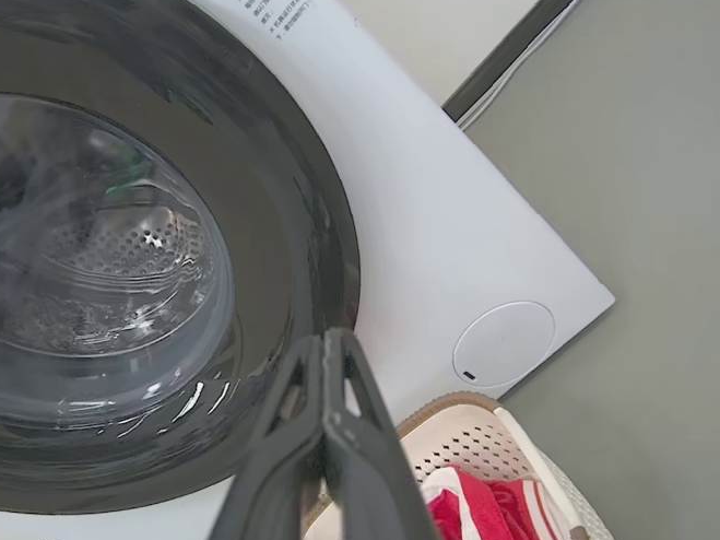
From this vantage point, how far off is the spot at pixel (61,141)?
Around 40.5 centimeters
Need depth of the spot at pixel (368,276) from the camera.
Around 50.7 centimeters
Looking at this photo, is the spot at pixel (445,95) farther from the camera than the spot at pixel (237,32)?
Yes
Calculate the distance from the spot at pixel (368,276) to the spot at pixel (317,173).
Around 13.2 centimeters
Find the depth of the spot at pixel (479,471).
Around 54.6 centimeters
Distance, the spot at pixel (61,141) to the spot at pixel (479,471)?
Around 48.3 centimeters
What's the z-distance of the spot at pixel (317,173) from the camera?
Around 40.8 centimeters
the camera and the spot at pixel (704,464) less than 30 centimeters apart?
No
